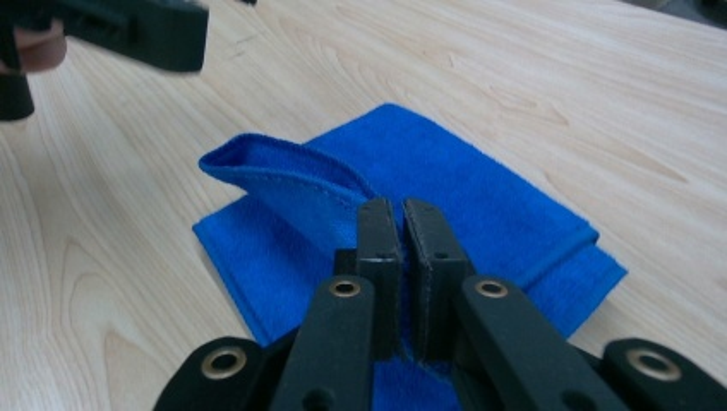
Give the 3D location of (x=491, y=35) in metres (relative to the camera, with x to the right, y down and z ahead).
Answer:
(0.111, -0.147, 0.321)

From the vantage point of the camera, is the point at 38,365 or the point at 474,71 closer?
the point at 38,365

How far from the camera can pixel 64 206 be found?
23.0 cm

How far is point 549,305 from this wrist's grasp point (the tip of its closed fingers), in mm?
80

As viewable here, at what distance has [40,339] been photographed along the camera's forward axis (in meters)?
0.176

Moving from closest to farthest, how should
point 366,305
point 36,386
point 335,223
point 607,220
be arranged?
1. point 366,305
2. point 335,223
3. point 36,386
4. point 607,220

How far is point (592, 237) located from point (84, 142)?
325 mm

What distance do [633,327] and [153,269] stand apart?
23.2cm

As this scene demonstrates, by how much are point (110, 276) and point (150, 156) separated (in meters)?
0.092

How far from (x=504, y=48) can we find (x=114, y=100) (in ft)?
1.055

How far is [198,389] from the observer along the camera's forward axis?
49 millimetres

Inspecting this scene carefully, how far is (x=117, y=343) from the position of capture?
172 mm

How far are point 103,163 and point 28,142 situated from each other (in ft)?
0.245

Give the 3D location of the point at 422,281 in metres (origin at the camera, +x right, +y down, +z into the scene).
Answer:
(0.012, 0.015, 0.074)

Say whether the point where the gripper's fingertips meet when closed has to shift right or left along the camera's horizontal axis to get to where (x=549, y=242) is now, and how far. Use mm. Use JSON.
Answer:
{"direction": "right", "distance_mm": 71}

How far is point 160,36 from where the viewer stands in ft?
0.444

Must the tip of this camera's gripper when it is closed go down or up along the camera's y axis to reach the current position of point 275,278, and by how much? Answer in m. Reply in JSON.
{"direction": "down", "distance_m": 0.027}

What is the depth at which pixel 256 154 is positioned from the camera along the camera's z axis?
0.154 metres

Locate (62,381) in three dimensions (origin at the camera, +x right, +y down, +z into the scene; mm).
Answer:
(-133, 78, 164)

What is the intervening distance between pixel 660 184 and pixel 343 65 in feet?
0.762

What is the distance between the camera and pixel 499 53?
30.1 centimetres

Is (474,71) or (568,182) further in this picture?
(474,71)

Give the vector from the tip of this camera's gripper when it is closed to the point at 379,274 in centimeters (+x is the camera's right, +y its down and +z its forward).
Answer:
(-0.5, 0.7, -4.0)

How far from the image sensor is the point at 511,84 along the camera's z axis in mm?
274

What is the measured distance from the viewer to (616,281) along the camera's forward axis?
0.150m

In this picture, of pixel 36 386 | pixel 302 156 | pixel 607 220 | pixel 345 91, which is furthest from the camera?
pixel 345 91

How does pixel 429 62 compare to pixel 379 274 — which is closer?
pixel 379 274
